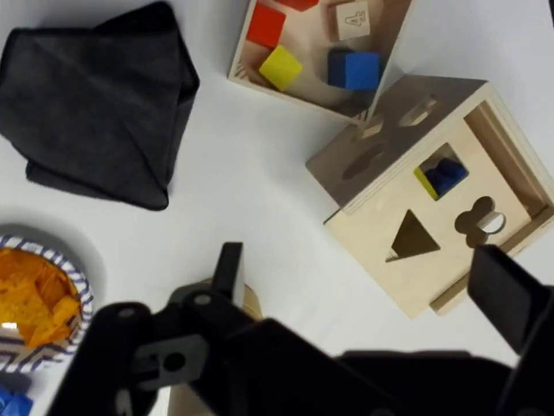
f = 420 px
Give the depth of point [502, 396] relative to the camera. About 7.4 cm
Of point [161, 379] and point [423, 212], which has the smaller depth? Point [161, 379]
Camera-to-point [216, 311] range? About 11.0 cm
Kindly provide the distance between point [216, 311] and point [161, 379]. About 2.5 cm
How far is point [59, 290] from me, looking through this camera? About 42.5 cm
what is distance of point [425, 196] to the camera About 34.5 cm
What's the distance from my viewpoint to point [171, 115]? About 38.3 cm
